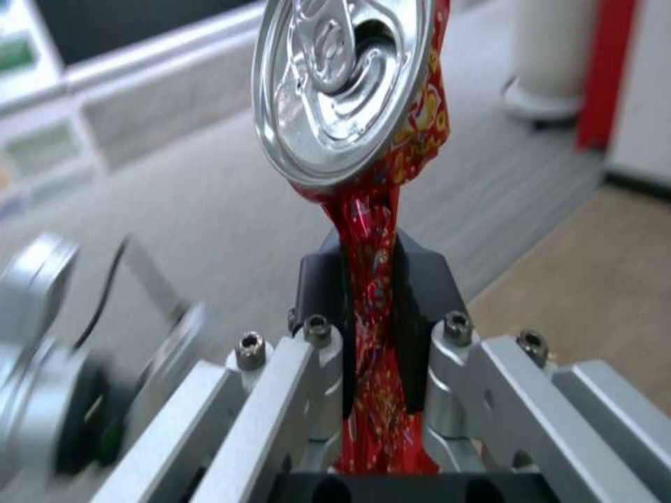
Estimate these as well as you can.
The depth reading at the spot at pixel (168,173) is 73.9 inches.
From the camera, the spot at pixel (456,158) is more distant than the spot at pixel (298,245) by 6.8 inches.
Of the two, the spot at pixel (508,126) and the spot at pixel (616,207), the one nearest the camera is the spot at pixel (616,207).
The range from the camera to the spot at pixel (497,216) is 40.7 inches.
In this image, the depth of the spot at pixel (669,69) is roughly 32.4 inches.
